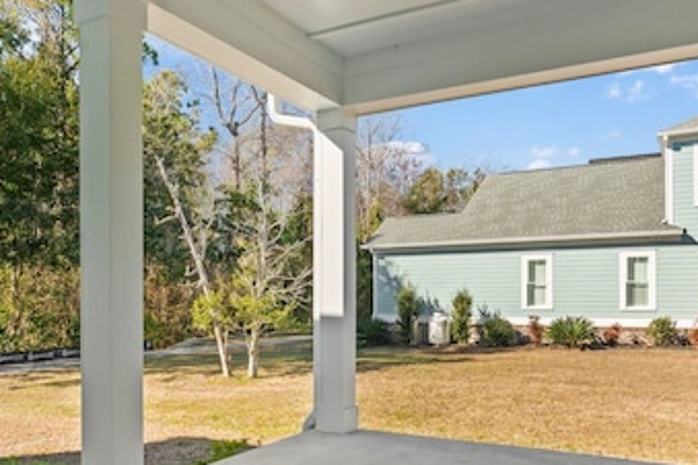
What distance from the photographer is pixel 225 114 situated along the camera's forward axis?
8.89m

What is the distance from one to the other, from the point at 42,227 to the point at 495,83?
5.25 metres

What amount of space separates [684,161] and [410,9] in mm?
7468

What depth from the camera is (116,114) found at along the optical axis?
281 cm

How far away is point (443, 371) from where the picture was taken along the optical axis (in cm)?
806

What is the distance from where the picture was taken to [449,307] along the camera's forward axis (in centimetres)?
1040

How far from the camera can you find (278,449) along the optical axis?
156 inches

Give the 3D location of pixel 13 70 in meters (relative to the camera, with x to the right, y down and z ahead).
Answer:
(-3.70, -1.74, 7.14)

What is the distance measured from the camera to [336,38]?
4326 mm

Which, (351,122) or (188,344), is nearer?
(351,122)

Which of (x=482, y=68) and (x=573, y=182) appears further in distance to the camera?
(x=573, y=182)

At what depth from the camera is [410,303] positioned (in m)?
10.3

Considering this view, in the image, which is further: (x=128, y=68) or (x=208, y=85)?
(x=208, y=85)

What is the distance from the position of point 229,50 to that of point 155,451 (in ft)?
10.3

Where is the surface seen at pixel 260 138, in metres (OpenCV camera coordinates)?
(-1.23, -1.25, 8.92)

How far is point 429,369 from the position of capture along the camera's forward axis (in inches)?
324

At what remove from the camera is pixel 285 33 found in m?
4.06

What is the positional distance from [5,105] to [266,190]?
316 centimetres

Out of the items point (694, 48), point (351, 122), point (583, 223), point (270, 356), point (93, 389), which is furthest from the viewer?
point (583, 223)

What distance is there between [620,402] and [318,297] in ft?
12.0

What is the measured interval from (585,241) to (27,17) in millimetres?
8168

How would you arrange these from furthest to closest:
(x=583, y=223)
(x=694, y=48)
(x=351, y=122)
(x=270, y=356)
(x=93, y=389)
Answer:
(x=583, y=223)
(x=270, y=356)
(x=351, y=122)
(x=694, y=48)
(x=93, y=389)

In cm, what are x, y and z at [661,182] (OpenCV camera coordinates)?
(492, -74, 1044)
